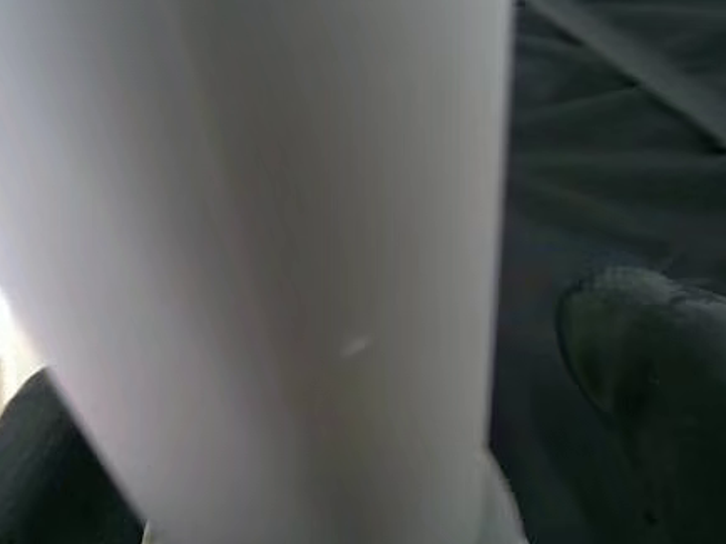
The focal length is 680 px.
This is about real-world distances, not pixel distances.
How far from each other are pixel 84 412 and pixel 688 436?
5.9cm

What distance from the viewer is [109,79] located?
0.044 meters

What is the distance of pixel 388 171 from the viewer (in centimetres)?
6.7

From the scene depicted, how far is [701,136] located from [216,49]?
0.338m

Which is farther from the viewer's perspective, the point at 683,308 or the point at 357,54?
the point at 683,308

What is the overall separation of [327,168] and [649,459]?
0.050 m

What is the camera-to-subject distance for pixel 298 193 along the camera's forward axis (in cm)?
5.1

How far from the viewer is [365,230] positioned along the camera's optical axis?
0.194ft

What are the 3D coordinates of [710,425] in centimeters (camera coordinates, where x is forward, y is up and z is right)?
(6.7, -1.5, 3.3)

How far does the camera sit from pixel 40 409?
6.1cm

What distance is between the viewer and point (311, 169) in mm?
51

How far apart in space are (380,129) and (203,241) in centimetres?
2.3

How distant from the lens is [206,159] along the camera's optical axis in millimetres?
46

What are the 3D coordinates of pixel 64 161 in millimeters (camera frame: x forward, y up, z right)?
(46, 8, -21)

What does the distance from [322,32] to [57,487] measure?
0.044 metres

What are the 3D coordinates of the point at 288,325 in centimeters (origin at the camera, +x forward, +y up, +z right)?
(5.3, -0.4, -0.6)

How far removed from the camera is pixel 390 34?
0.211 ft

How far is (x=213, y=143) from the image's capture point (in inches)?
1.82

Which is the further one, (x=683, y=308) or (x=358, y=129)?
(x=683, y=308)

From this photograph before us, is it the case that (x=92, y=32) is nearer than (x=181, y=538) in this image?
Yes
